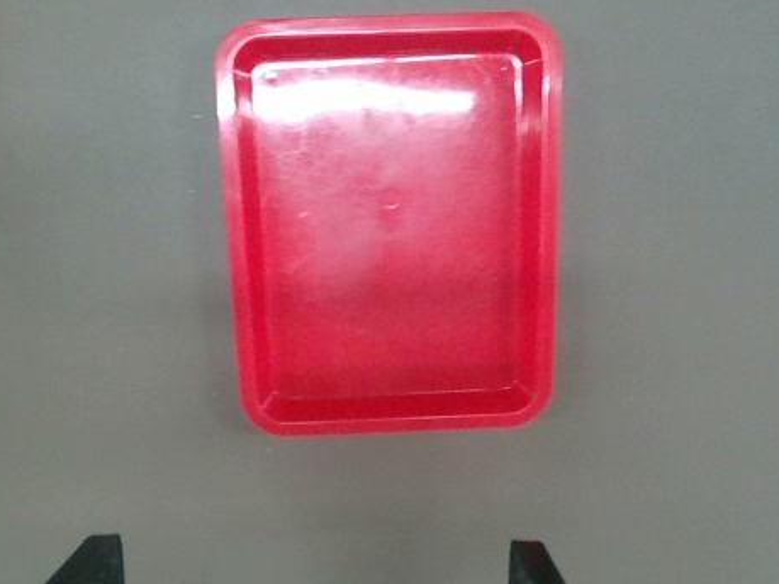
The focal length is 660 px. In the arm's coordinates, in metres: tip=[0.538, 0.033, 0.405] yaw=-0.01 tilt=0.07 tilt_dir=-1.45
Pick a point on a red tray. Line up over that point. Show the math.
Red tray: pixel (389, 143)
Spot straight below the gripper: (343, 297)
Offset right in the image ≈ 0.040 m
Offset up in the image ≈ 0.127 m
Image right, in the arm's axes = (cos(yaw), sin(yaw)) = (cos(-0.01), sin(-0.01)) = (1.000, -0.010)
Image up, in the arm's axes = (-sin(yaw), cos(yaw)) = (0.010, 1.000)
Move = offset right · image right + offset up · image up = 0.040 · (1.000, -0.010) + 0.127 · (0.010, 1.000) = (0.041, 0.127) m
New position = tip + move = (0.538, 0.033) + (0.041, 0.127) = (0.579, 0.160) m
Distance to move = √(0.041² + 0.127²) = 0.133 m
Lined up to begin with (within 0.02 m)? 0.133 ≥ 0.02, so no
